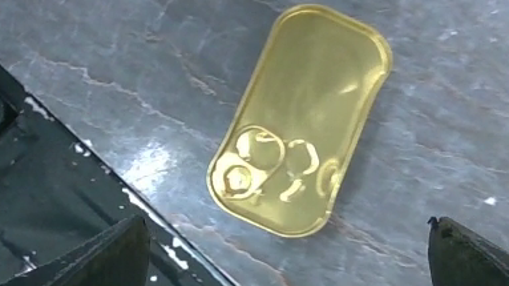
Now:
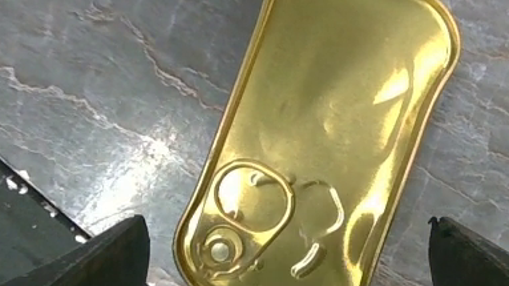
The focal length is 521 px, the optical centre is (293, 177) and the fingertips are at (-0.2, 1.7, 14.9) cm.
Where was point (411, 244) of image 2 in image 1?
[360, 204]
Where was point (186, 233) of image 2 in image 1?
[215, 169]
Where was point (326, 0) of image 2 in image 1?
[311, 31]
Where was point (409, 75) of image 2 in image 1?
[360, 79]
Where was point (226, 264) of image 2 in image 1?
[240, 189]
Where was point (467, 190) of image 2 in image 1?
[400, 169]
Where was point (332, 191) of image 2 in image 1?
[310, 146]
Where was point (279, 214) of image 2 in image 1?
[276, 160]
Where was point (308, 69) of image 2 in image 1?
[298, 72]
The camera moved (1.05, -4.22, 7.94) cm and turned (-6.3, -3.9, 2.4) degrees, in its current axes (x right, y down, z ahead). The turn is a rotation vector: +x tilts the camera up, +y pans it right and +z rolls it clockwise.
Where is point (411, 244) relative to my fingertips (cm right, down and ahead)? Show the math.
Match in image 1: (360, 204)
Lens distortion: small
With the camera's turn undone = (360, 204) rotated by (6.3, 3.9, -2.4) degrees = (396, 143)
Disparity in y = 143 - 244 = -101 px
Pixels from centre = 143 - 177 = -34 px
Depth = (focal length * move down - pixels from centre * move ahead) / disparity = (521 * (-4.22) - (-34) * 7.94) / (-101) = (-2198.62 - (-269.96)) / (-101) = -1928.66 / (-101) = 19.1 cm
Right of the camera = (x - centre x) * depth / focal length = (411 - 293) * 19.1 / 521 = 4.3 cm
Down from the camera = (y - centre y) * depth / focal length = (244 - 177) * 19.1 / 521 = 2.5 cm
From the fingertips = (right, down, depth) - fingertips = (4.3, 2.5, 19.1) - (-0.2, 1.7, 14.9) = (4.5, 0.8, 4.2) cm
Would the fingertips close on that exact spot? no
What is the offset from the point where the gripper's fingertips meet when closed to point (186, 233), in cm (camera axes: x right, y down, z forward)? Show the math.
Match in image 1: (215, 169)
Lens distortion: small
With the camera's turn undone = (215, 169) rotated by (6.3, 3.9, -2.4) degrees = (249, 114)
Disparity in y = 114 - 233 = -119 px
Pixels from centre = 114 - 177 = -63 px
Depth = (focal length * move down - pixels from centre * move ahead) / disparity = (521 * (-4.22) - (-63) * 7.94) / (-119) = (-2198.62 - (-500.22)) / (-119) = -1698.4 / (-119) = 14.3 cm
Right of the camera = (x - centre x) * depth / focal length = (186 - 293) * 14.3 / 521 = -2.9 cm
Down from the camera = (y - centre y) * depth / focal length = (233 - 177) * 14.3 / 521 = 1.5 cm
From the fingertips = (right, down, depth) - fingertips = (-2.9, 1.5, 14.3) - (-0.2, 1.7, 14.9) = (-2.7, -0.2, -0.6) cm
Would the fingertips close on that exact spot? maybe
